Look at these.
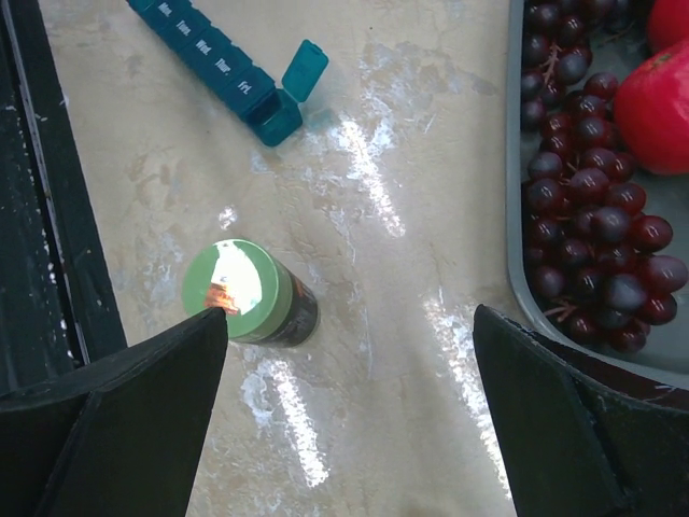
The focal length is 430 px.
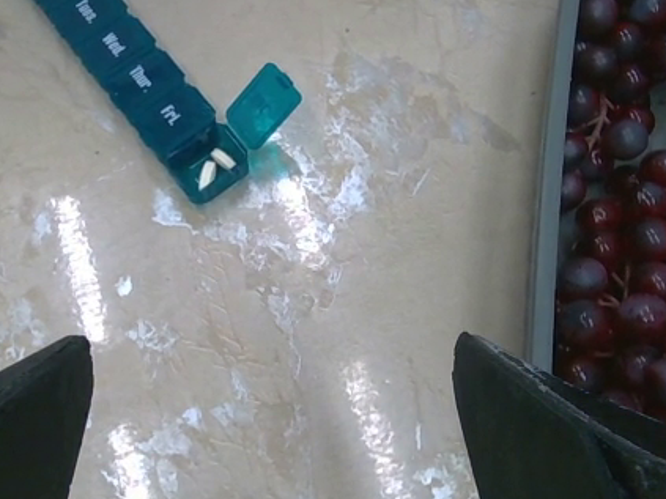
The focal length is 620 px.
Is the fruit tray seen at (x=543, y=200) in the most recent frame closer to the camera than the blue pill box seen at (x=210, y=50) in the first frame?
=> yes
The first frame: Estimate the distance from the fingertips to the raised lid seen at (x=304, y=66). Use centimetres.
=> about 23.6 cm
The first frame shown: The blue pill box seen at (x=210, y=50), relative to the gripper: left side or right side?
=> left
